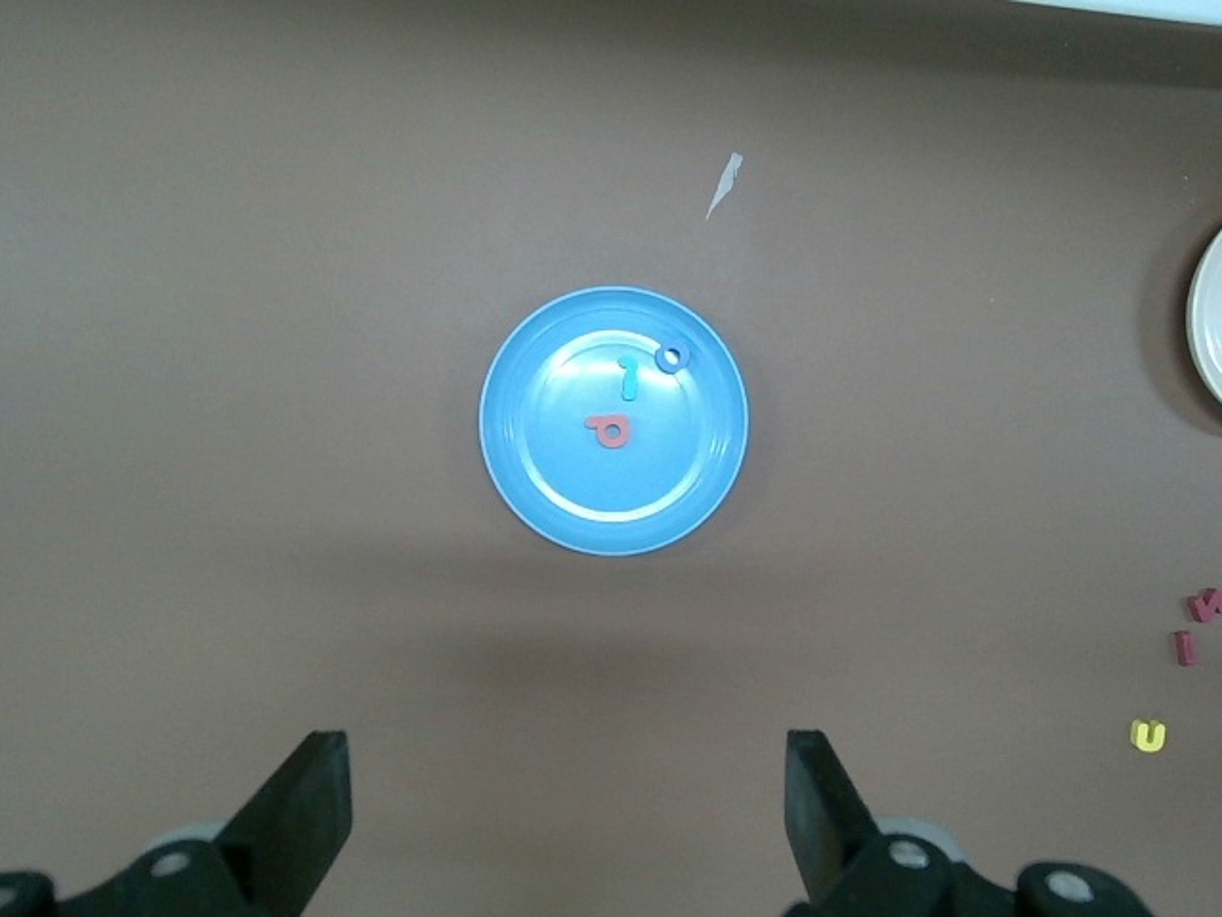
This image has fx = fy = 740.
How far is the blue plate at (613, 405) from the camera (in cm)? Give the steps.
Actual span ≈ 19.8 cm
Edges: (613, 287), (613, 554)
Apparent span = 554 − 287 = 267 px
Depth = focal length × actual span / apparent span = 740 × 19.8 / 267 = 54.9 cm
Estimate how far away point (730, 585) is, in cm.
58.0
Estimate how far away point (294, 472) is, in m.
0.559
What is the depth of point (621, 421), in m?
0.561
